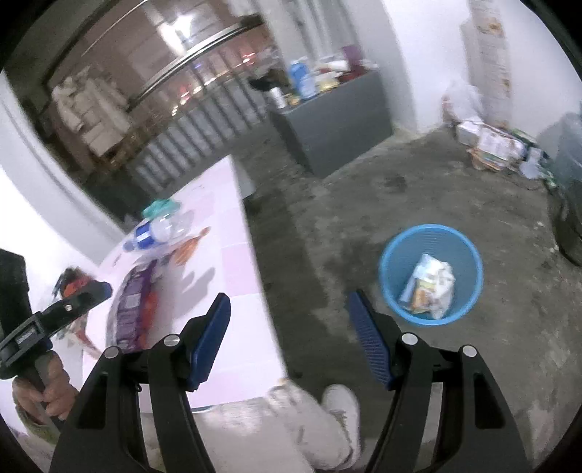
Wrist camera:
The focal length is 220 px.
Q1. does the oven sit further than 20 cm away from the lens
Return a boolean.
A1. I'd need a view that shows the oven, and this one doesn't.

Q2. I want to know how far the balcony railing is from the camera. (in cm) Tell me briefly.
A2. I can't find the balcony railing in this picture.

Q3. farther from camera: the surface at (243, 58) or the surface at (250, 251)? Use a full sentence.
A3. Of the surface at (243, 58) and the surface at (250, 251), the one with the larger depth is the surface at (243, 58).

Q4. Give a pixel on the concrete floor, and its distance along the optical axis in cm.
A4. (418, 189), 81.1 cm

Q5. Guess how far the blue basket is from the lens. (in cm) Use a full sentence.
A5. The distance from the camera to the blue basket is 39.7 cm.

